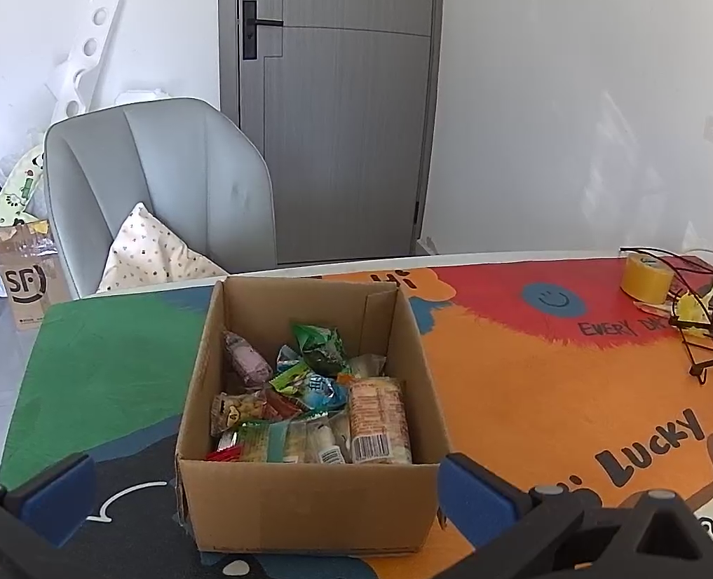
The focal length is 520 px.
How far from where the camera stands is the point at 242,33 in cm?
169.6

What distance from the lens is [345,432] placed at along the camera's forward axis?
339 mm

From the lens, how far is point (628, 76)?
1.07 metres

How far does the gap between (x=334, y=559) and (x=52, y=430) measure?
0.26m

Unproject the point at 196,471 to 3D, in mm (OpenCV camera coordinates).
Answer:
(-81, 94, 250)

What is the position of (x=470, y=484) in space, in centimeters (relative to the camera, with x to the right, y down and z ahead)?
(2.8, 4.5, 11.6)

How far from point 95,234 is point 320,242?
4.751ft

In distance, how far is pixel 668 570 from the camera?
6.2 centimetres

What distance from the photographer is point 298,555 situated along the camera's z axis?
1.008 ft

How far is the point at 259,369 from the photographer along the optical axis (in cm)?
39.5

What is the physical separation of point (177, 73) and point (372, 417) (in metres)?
1.73

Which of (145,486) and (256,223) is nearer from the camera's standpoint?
(145,486)

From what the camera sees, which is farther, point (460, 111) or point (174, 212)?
point (460, 111)

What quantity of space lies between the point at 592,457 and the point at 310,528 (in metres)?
0.27

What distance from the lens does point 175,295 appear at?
0.58m

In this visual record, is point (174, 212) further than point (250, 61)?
No

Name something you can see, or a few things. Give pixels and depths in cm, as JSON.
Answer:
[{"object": "grey chair", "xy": [164, 186], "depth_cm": 94.1}, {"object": "open cardboard box", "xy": [313, 509], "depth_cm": 27.1}]

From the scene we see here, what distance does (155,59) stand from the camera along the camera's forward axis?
64.24 inches
